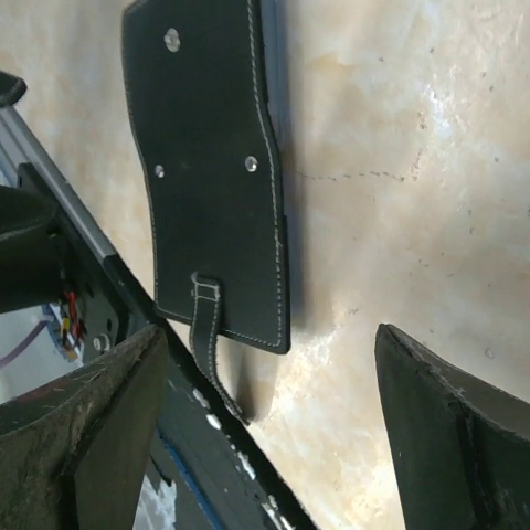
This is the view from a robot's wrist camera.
Must the jaws be moved left so they line up with the strap @ (207, 289)?
A) Yes B) No
Answer: A) Yes
if the hand moves 12 centimeters straight ahead, does it still fall short of the strap @ (207, 289)
A) No B) Yes
Answer: A) No
